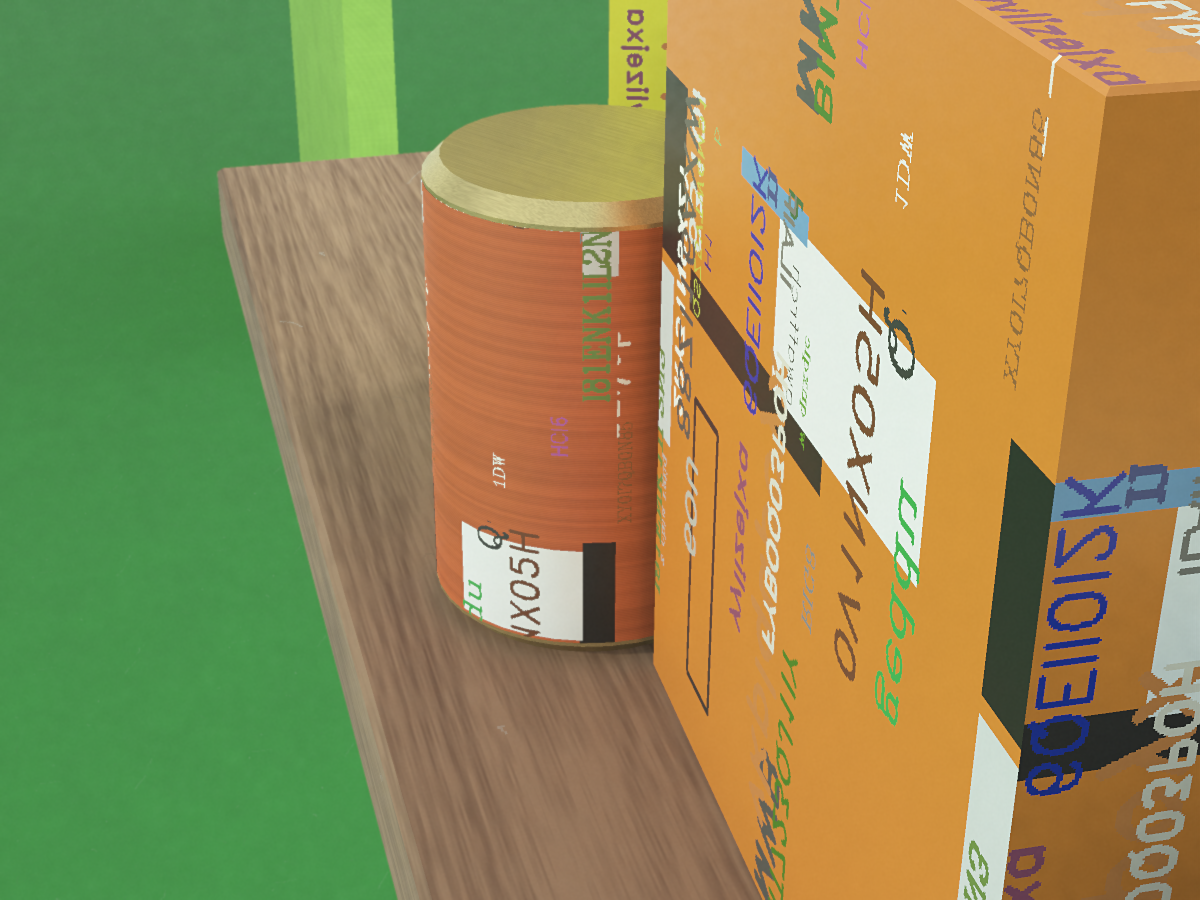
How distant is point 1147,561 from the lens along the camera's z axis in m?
0.23

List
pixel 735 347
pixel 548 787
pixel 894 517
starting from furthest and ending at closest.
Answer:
pixel 548 787 > pixel 735 347 > pixel 894 517

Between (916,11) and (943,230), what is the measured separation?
0.03 m

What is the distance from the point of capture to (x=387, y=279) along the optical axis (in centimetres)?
64.6

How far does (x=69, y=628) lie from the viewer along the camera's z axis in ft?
6.24

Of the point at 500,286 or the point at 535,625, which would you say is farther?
the point at 535,625

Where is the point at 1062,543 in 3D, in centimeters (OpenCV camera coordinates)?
(5.5, 1.1, 23.0)

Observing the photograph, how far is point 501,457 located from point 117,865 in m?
1.26

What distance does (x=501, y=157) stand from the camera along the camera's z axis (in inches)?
16.58

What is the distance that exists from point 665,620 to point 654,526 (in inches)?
0.84

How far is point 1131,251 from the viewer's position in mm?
214

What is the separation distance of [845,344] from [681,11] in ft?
0.33

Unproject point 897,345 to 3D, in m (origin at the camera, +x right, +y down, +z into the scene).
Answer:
(0.042, -0.015, 0.271)

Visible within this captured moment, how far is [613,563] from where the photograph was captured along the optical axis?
432 mm

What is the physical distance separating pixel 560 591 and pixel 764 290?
12.7 centimetres

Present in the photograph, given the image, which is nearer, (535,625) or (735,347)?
(735,347)

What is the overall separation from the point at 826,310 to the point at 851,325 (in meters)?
0.01

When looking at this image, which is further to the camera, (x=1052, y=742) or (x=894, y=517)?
(x=894, y=517)

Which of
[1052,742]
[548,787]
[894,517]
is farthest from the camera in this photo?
[548,787]

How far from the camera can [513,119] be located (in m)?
0.45

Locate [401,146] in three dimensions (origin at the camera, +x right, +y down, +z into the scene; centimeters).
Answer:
(-32.9, -50.3, 320.4)

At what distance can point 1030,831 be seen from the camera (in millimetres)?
250

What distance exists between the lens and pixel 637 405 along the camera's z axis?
0.41 meters
